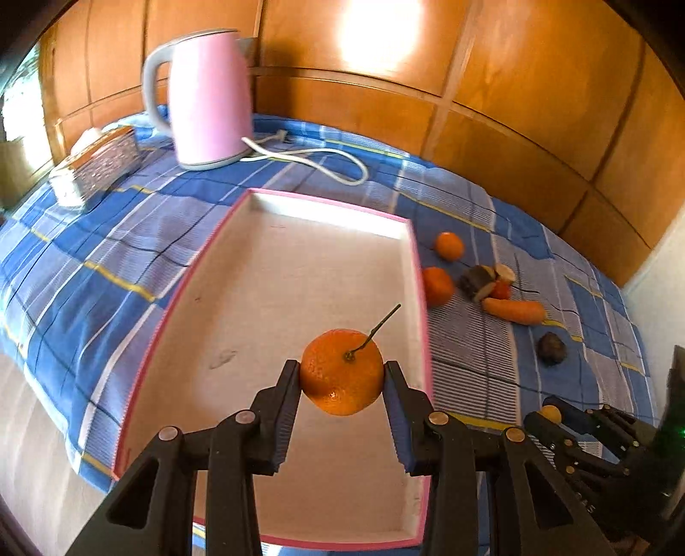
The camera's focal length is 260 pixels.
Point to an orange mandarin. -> <341, 371>
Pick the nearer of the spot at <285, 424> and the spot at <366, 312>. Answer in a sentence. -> The spot at <285, 424> is nearer the lens.
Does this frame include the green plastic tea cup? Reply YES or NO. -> NO
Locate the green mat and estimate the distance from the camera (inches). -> I'd need a view that shows the green mat, and this one doesn't.
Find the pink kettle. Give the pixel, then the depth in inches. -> <206, 94>, 10.2 inches
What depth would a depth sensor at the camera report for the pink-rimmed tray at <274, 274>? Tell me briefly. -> Estimated at 9.2 inches.
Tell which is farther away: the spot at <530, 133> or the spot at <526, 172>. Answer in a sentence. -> It would be the spot at <526, 172>.
